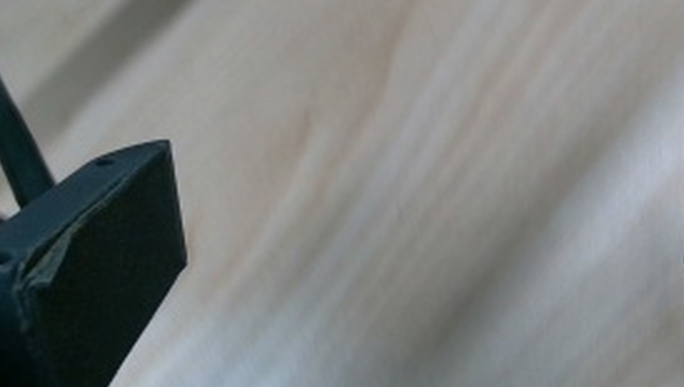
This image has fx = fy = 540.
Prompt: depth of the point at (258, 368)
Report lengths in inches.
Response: Around 6.4 in.

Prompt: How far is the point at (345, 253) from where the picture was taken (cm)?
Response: 16.7 cm.

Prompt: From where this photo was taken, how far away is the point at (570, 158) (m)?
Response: Close to 0.147 m.

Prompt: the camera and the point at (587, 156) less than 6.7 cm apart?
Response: no

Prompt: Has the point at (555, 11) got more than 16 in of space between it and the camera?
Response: no

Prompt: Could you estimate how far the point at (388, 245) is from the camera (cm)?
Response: 16.2 cm from the camera.

